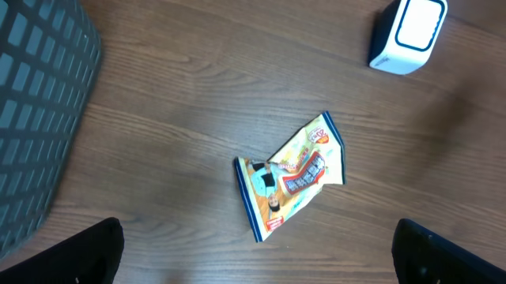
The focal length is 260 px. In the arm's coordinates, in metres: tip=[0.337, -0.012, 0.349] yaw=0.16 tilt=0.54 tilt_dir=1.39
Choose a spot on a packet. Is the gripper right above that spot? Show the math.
Packet: at (281, 181)
Where the gripper would land: (213, 172)
Gap right in the picture ≈ 0.108 m
Gap up in the picture ≈ -0.012 m
Picture right, in the arm's axes = (cos(yaw), sin(yaw)) = (cos(0.16), sin(0.16)) = (0.987, 0.159)
Picture up, in the arm's axes = (-sin(yaw), cos(yaw)) = (-0.159, 0.987)
Move = gap right * picture right + gap up * picture up = 0.108 * (0.987, 0.159) + (-0.012) * (-0.159, 0.987) = (0.109, 0.005) m
Target = tip + move = (0.337, -0.012) + (0.109, 0.005) = (0.446, -0.007) m
Length of the move = sqrt(0.109^2 + 0.005^2) = 0.109 m
Lined up (within 0.02 m)? 0.109 >= 0.02, so no
